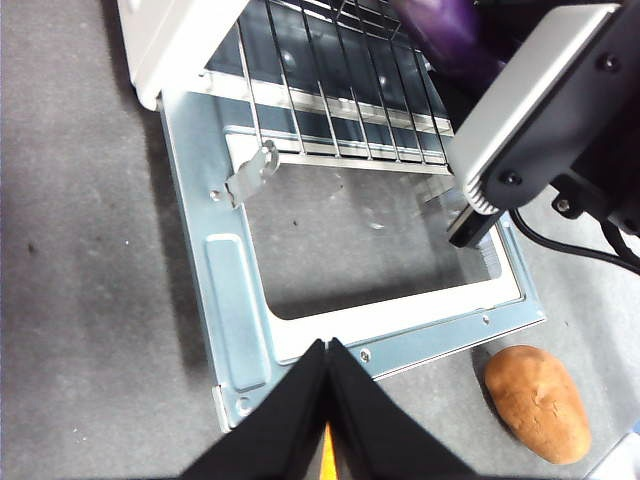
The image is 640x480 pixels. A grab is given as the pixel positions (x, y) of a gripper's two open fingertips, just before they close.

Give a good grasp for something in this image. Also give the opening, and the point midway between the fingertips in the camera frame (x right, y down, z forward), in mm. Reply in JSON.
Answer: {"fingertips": [[234, 155], [252, 211]], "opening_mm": 30, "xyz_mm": [-41, -28, 219]}

